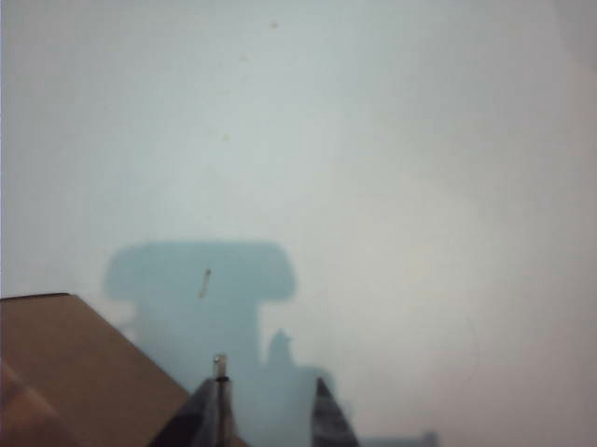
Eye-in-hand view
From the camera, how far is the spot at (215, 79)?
210mm

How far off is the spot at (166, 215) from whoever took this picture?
203mm

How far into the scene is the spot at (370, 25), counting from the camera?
207mm

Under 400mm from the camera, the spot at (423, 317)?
yes

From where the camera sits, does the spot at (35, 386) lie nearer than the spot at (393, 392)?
yes

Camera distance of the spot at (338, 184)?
199mm

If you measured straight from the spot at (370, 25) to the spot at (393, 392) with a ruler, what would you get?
172mm

